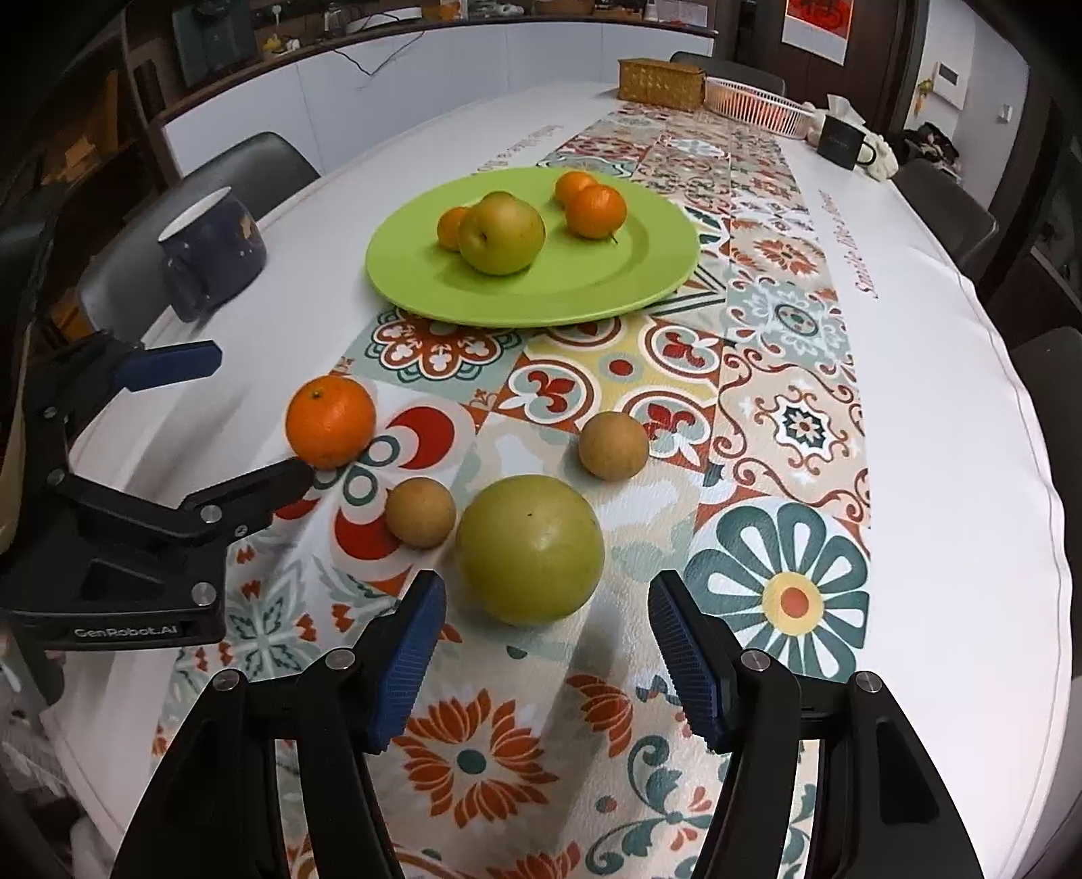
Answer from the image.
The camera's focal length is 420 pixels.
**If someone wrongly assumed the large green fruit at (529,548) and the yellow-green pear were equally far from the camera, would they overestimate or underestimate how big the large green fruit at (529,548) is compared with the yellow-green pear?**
overestimate

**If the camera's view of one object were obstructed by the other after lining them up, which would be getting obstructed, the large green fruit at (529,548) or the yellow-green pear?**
the yellow-green pear

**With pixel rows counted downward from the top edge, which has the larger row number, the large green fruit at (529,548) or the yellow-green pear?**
the large green fruit

